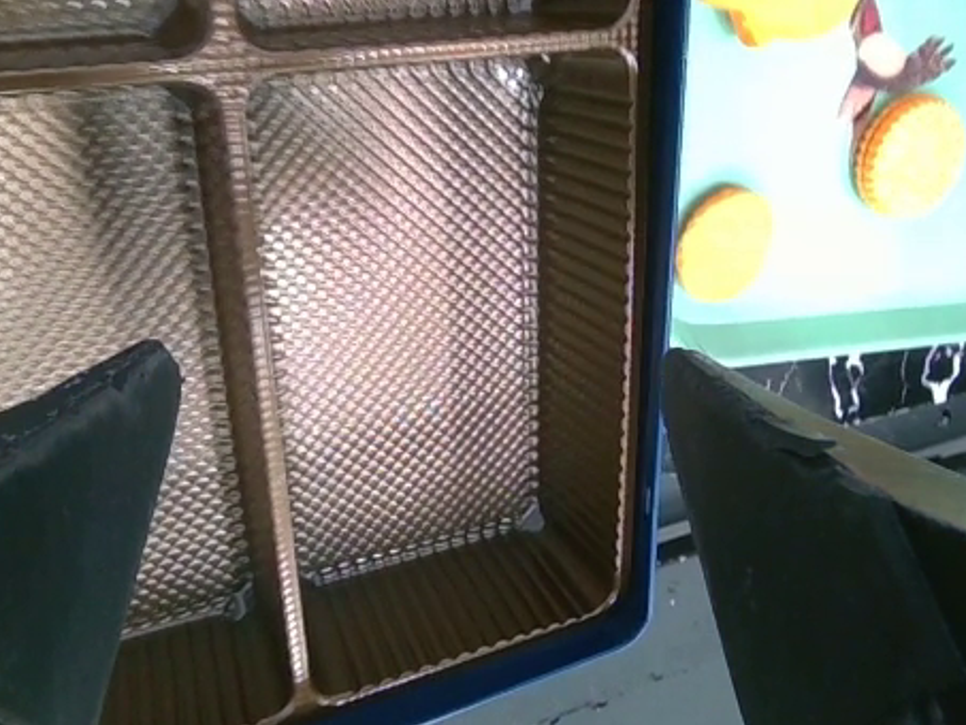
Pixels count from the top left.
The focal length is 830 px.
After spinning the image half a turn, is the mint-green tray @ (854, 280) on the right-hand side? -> no
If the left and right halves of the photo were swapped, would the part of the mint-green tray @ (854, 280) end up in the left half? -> yes
